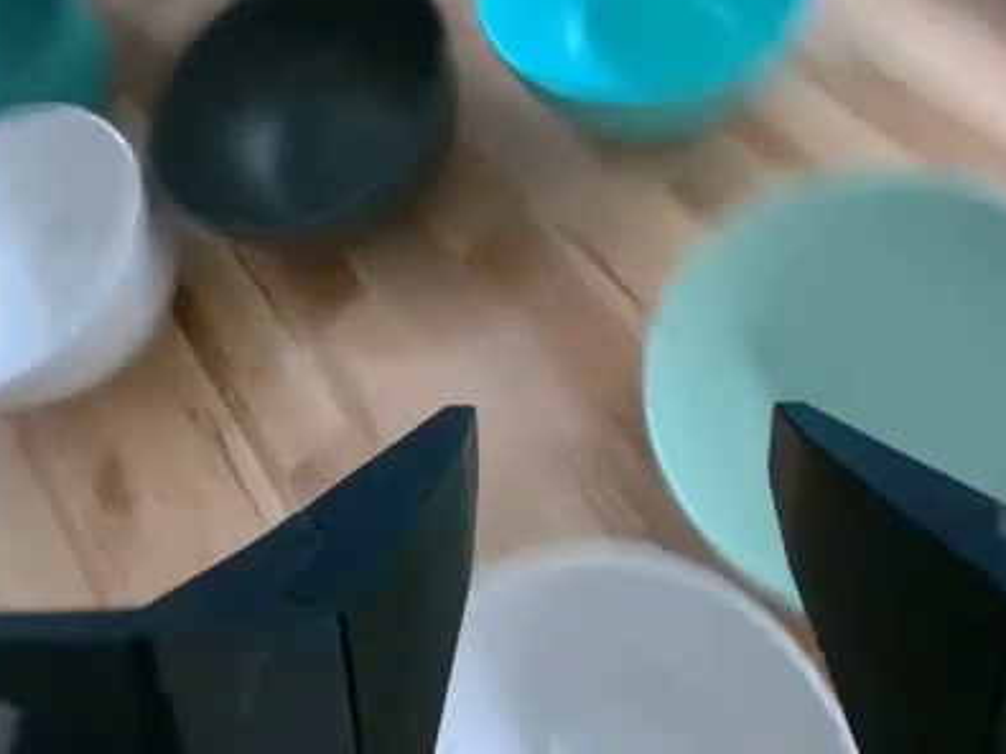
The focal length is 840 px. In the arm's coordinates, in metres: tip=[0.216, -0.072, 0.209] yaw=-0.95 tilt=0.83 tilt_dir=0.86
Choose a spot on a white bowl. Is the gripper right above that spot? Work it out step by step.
White bowl: pixel (617, 653)
Where the gripper would land: (728, 582)
Error right in the picture ≈ -0.042 m
Error up in the picture ≈ -0.018 m
Picture right, in the arm's axes = (cos(yaw), sin(yaw)) = (cos(-0.95), sin(-0.95)) = (0.582, -0.813)
Picture up, in the arm's axes = (-sin(yaw), cos(yaw)) = (0.813, 0.582)
Move = error right × picture right + error up × picture up = -0.042 × (0.582, -0.813) + (-0.018) × (0.813, 0.582) = (-0.039, 0.024) m
Target = tip + move = (0.216, -0.072) + (-0.039, 0.024) = (0.177, -0.048) m
Distance to move = √((-0.039)² + 0.024²) = 0.046 m
Lined up (within 0.02 m)? 0.046 ≥ 0.02, so no
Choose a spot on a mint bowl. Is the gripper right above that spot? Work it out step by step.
Mint bowl: pixel (897, 383)
Where the gripper would land: (728, 582)
Error right in the picture ≈ 0.067 m
Error up in the picture ≈ 0.078 m
Picture right, in the arm's axes = (cos(yaw), sin(yaw)) = (cos(-0.95), sin(-0.95)) = (0.582, -0.813)
Picture up, in the arm's axes = (-sin(yaw), cos(yaw)) = (0.813, 0.582)
Move = error right × picture right + error up × picture up = 0.067 × (0.582, -0.813) + 0.078 × (0.813, 0.582) = (0.102, -0.009) m
Target = tip + move = (0.216, -0.072) + (0.102, -0.009) = (0.318, -0.081) m
Distance to move = √(0.102² + (-0.009)²) = 0.102 m
Lined up (within 0.02 m)? 0.102 ≥ 0.02, so no
